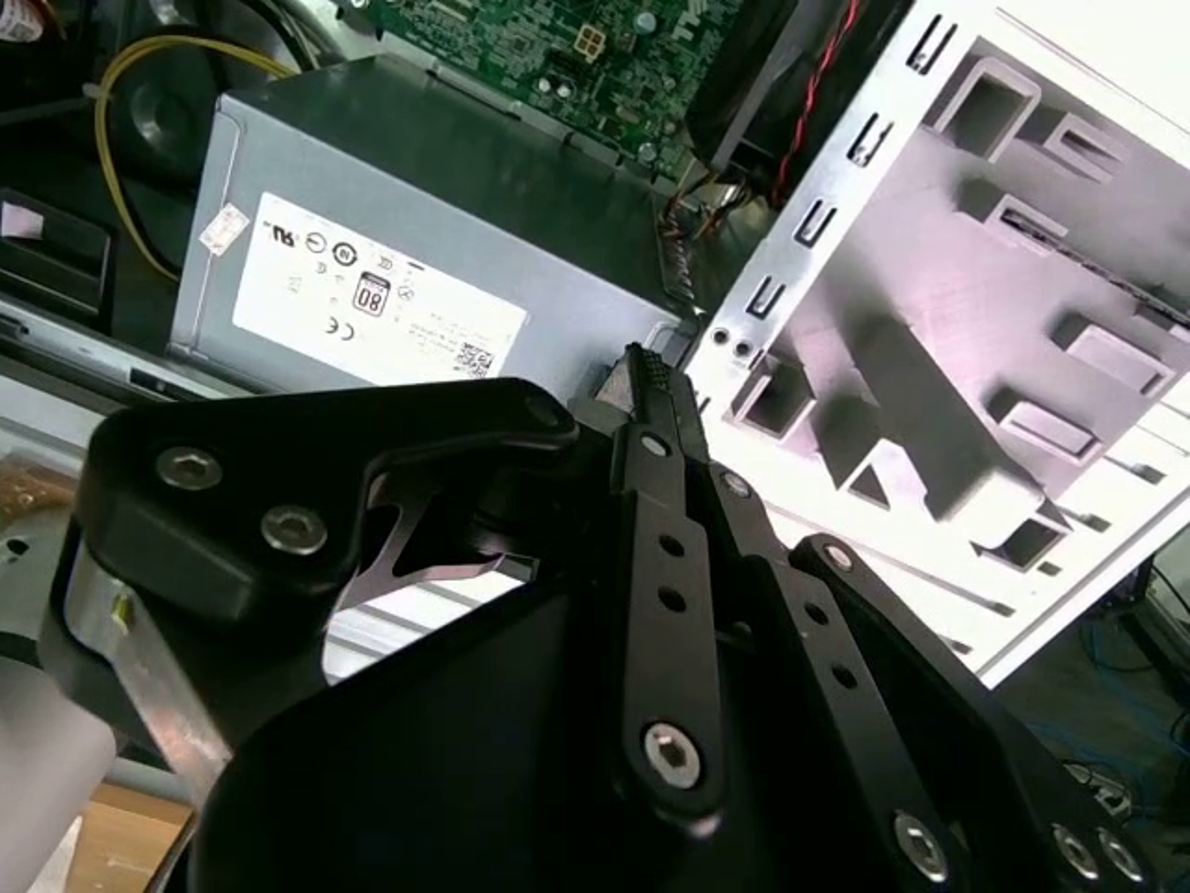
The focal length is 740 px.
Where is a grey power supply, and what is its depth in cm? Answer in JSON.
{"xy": [395, 233], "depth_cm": 20.1}
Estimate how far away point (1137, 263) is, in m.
0.345
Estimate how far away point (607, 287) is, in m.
0.206
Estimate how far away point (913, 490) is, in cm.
42.0
